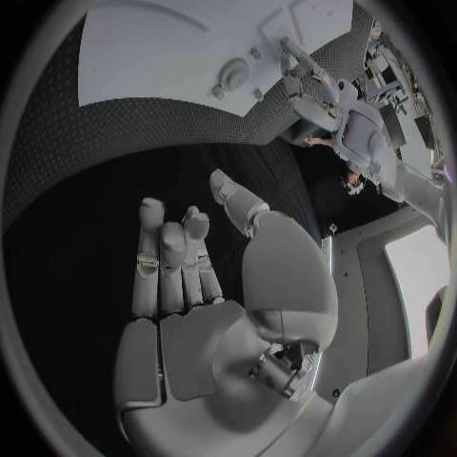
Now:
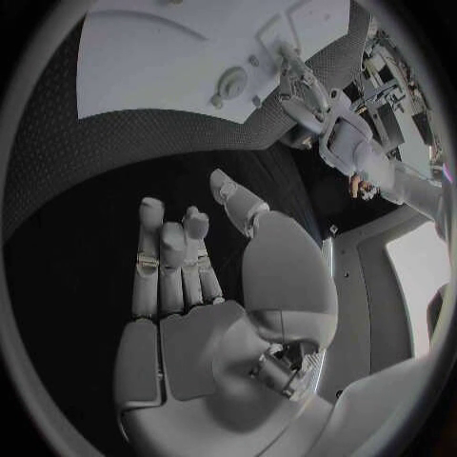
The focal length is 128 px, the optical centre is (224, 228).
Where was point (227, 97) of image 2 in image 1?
[228, 88]
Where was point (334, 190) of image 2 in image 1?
[335, 189]
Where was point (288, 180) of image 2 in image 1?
[288, 177]
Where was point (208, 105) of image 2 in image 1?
[209, 95]
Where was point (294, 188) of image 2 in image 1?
[295, 185]
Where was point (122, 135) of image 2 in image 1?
[122, 124]
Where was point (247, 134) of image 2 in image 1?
[247, 128]
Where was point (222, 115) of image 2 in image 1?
[223, 107]
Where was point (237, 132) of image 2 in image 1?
[238, 125]
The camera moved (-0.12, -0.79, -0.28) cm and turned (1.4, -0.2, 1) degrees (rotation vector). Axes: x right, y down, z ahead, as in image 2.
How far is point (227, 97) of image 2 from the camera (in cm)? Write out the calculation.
Match in image 1: (228, 88)
Lens distortion: small
With the camera's turn undone = (228, 88) rotated by (-1.4, 0.2, -1) degrees = (226, 95)
Shift in y = 95 - 97 = -2 px, too small to triangulate
Depth by eye ≈ 20.1 cm
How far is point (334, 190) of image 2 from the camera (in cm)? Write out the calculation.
Match in image 1: (335, 189)
Lens distortion: too large to triangulate
Depth by eye ≈ 260.2 cm
